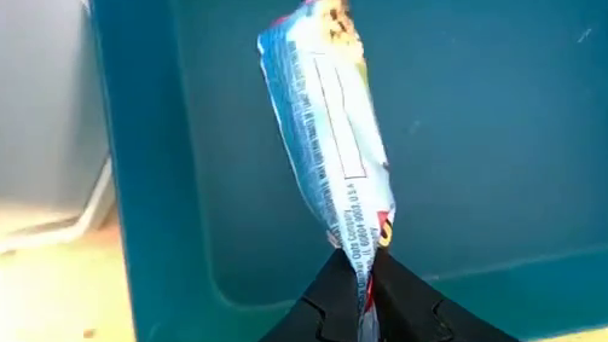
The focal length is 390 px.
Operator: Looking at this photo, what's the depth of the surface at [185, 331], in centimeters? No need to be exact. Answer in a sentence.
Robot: In camera coordinates, the surface at [185, 331] has a depth of 14 centimeters.
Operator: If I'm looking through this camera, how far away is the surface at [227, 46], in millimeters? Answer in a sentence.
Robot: The camera sees the surface at [227, 46] at a depth of 187 millimeters.
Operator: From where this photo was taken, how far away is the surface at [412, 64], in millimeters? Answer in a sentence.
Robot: The range from the camera to the surface at [412, 64] is 188 millimeters.
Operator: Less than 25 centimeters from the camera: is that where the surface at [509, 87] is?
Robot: Yes
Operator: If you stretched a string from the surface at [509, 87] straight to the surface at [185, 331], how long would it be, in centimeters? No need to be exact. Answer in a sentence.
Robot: Going straight from the surface at [509, 87] to the surface at [185, 331] covers 18 centimeters.
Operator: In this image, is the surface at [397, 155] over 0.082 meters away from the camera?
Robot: Yes
